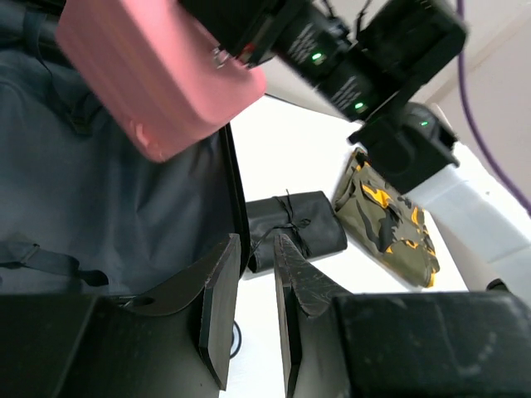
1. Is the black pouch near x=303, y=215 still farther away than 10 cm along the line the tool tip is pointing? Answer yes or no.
Yes
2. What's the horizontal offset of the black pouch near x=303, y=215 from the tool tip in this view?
Something like 71 mm right.
